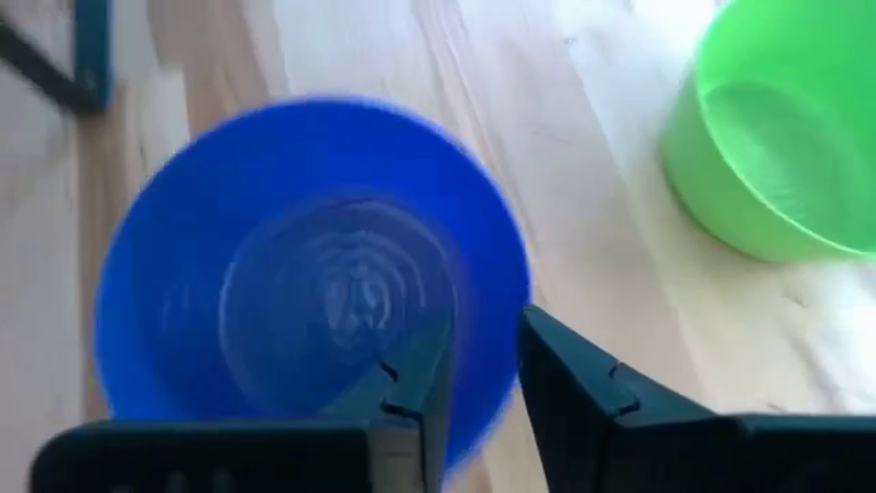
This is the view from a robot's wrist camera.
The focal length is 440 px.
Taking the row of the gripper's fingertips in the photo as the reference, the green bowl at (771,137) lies above it.
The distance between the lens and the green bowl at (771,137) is 21 cm.
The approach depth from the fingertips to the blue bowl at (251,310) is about 4 cm.
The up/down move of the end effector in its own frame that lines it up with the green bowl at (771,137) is 3 cm up.
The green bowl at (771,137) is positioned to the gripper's right.
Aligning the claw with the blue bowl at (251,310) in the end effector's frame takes 8 cm left and 2 cm down.
